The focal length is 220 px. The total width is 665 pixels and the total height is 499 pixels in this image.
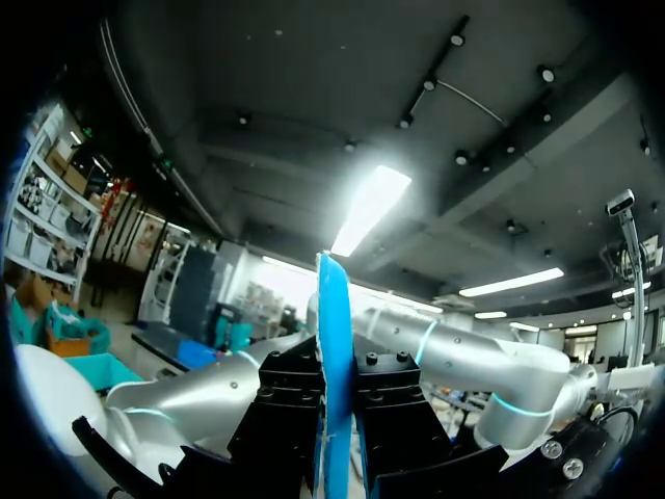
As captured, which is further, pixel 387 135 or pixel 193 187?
pixel 193 187

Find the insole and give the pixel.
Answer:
(335,312)

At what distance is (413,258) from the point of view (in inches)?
154.76

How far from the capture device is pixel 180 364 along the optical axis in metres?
0.965

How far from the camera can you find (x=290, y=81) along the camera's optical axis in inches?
59.87

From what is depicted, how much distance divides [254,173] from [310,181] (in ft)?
3.025

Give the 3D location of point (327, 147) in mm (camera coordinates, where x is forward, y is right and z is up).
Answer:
(2287, -127, 1237)

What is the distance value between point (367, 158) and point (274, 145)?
1.143m

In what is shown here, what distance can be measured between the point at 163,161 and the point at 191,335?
8.377ft

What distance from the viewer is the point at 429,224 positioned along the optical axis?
8.660 feet

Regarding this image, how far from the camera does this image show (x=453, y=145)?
67.89 inches

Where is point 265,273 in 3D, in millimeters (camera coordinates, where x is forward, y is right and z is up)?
(4768, -1658, -406)

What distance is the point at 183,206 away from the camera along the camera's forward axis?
3615 mm

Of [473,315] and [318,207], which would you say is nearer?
[318,207]

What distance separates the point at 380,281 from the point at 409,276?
705 millimetres

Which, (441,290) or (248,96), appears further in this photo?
(441,290)

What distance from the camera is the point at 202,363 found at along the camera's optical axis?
1070 mm

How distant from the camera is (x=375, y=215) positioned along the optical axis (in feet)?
7.047
